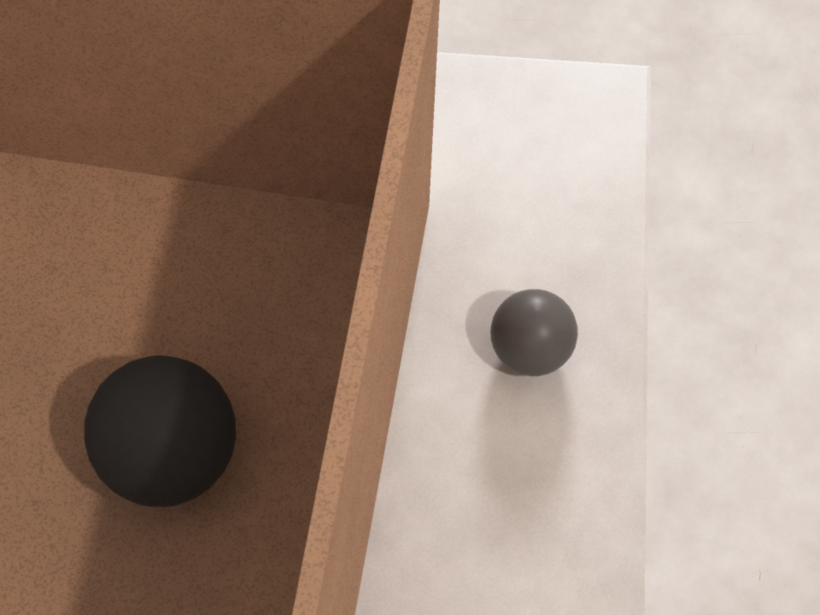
Depth to the ball at (160, 430), please. No need to be exact.
=> approx. 681 millimetres
What depth would a depth sensor at the camera report for the point at (92, 266)? No need to be exact.
=> approx. 772 millimetres
How much distance separates the camera from the point at (650, 411)? No need to be exact.
=> approx. 1492 millimetres
I want to know how far the point at (278, 407) is from the camera. No need to be exact.
=> approx. 745 millimetres
i need the depth for the point at (714, 483)
No need to be exact.
=> approx. 1466 millimetres
What depth would a depth sensor at the camera report for the point at (607, 256)? No need to be exact.
=> approx. 782 millimetres
